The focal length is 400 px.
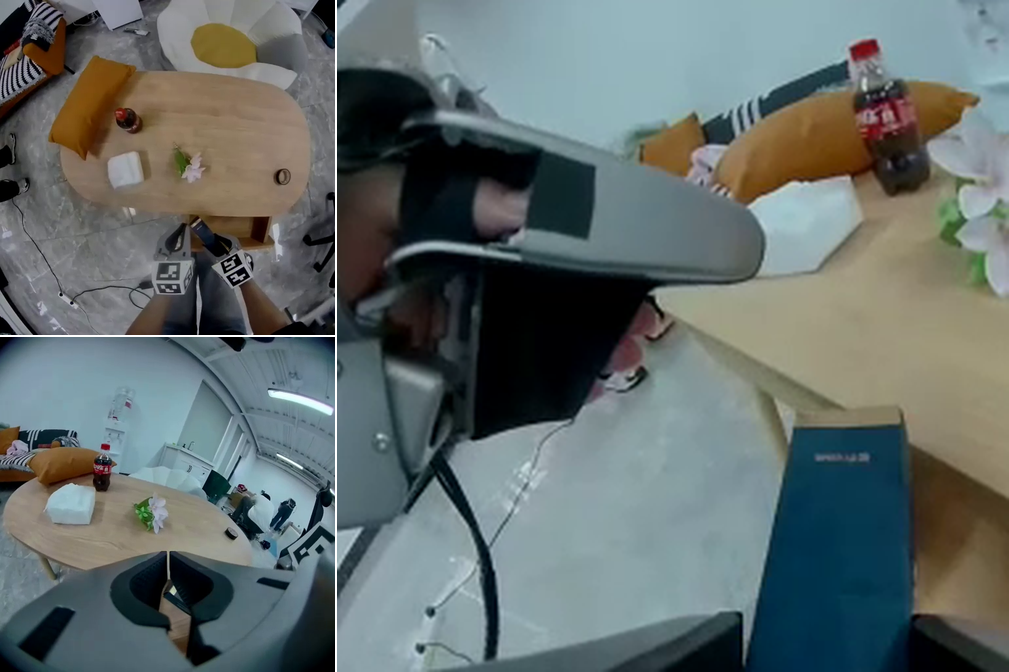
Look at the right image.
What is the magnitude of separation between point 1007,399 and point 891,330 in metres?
0.087

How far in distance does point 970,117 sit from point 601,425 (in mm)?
1327

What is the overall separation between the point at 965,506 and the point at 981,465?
0.025 meters

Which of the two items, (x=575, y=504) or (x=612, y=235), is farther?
(x=575, y=504)

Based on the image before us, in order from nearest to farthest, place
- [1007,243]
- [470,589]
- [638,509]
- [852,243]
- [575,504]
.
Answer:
[1007,243], [852,243], [638,509], [575,504], [470,589]

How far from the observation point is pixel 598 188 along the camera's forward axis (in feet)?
0.353

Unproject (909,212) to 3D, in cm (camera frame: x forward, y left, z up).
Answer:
(32.4, -20.6, 12.5)

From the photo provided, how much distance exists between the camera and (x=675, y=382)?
4.234 feet

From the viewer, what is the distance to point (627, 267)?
11.4 cm

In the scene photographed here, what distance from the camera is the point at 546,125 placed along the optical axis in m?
2.965

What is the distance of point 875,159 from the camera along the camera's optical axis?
37.1cm

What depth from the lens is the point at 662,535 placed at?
803 millimetres

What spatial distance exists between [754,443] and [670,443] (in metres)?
0.275

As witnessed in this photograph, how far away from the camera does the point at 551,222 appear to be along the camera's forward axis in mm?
103

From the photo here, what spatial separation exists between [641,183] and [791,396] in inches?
7.09

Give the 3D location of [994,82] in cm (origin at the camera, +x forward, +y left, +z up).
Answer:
(88.6, -86.4, 84.0)

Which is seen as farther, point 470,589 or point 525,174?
point 470,589

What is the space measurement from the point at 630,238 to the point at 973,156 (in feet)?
0.643

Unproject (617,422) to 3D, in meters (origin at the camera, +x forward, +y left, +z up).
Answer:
(1.307, 0.182, -0.270)

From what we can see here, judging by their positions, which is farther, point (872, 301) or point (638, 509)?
point (638, 509)

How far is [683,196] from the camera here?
11.8 cm

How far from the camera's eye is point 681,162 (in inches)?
84.43

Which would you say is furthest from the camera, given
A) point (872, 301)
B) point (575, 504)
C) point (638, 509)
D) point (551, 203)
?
point (575, 504)
